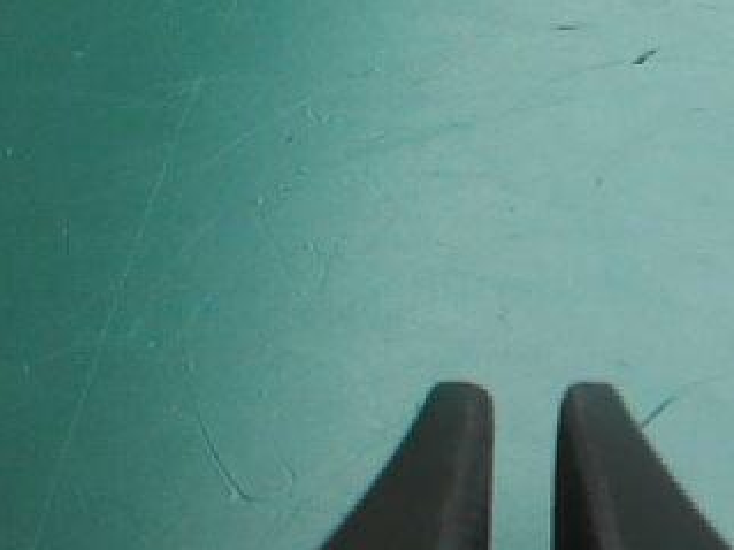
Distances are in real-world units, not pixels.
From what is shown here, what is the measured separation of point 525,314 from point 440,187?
3.2 centimetres

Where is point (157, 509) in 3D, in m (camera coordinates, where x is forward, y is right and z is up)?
(0.224, -0.038, -0.043)

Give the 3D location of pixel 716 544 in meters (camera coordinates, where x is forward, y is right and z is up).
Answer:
(0.088, 0.027, -0.021)

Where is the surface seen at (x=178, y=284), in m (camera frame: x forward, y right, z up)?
(0.237, -0.037, -0.001)

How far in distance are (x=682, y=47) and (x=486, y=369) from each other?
0.084 m

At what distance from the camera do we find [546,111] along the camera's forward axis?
0.788 ft

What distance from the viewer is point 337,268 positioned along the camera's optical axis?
0.770 feet

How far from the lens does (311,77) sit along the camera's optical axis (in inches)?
9.75

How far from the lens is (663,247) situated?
22.9 centimetres

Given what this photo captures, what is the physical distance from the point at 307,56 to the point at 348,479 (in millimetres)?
91

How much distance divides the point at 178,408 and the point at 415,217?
5.9cm

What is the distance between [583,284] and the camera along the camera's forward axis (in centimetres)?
22.9

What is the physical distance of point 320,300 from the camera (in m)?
0.233

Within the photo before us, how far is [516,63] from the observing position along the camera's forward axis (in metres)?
0.244

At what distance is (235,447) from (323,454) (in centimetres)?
1.7

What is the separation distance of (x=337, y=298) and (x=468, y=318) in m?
0.027

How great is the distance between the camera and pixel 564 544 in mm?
107

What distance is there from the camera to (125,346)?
0.234m
